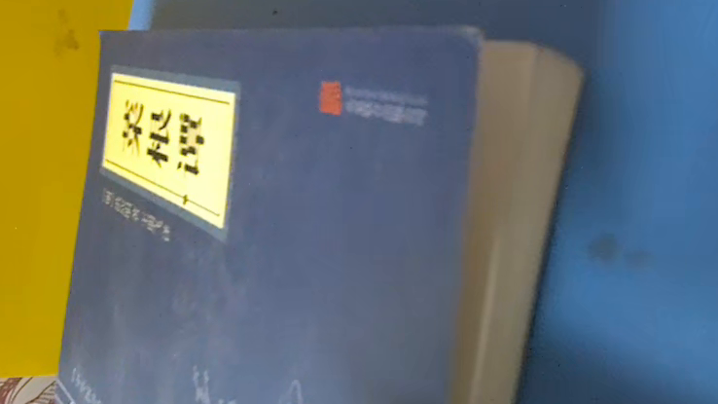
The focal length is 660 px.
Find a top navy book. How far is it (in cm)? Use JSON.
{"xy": [260, 333], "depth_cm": 14.6}
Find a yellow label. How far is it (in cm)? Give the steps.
Position in the image: (169, 122)
Endpoints: (161, 197), (175, 82)
Size in the image = sqrt((175 - 161)^2 + (197 - 82)^2) = 116 px
True size ≈ 3.1 cm
Depth = focal length * true size / size in the image = 660 * 3.1 / 116 = 17.6 cm
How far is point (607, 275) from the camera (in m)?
0.10
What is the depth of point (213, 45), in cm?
17.3
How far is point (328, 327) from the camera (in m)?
0.13
